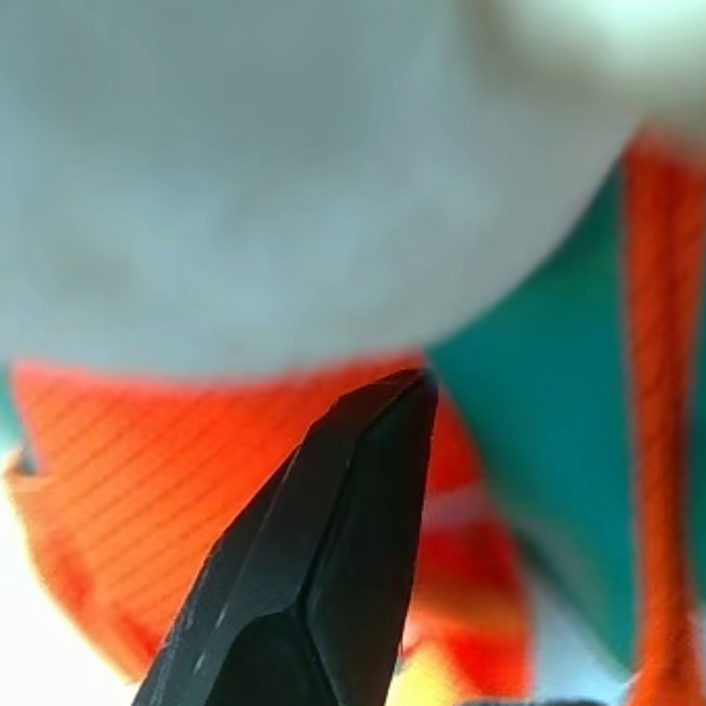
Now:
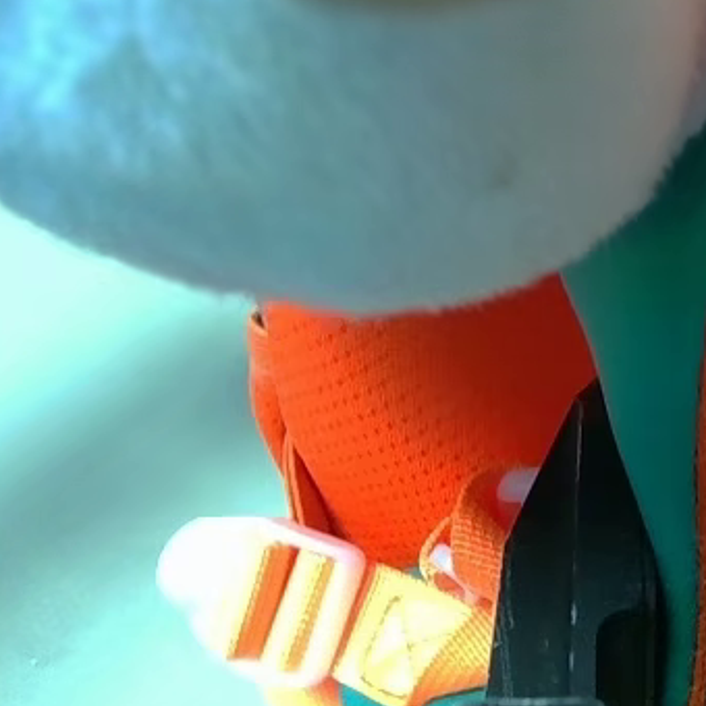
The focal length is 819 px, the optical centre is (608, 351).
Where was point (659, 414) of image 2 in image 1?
moved
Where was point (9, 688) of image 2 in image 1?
out of view
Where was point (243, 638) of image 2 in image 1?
out of view
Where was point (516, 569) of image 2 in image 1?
on the gripper
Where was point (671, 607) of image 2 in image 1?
moved
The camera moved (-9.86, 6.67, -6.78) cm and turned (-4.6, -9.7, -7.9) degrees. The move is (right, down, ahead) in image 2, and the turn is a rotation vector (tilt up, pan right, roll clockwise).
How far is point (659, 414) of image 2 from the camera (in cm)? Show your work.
Same point in image 1: it moved, so can't triangulate
Estimated depth ~ 7.8 cm
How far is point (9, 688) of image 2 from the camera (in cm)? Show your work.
Same point in image 1: out of view, so can't triangulate
Estimated depth ~ 22.9 cm
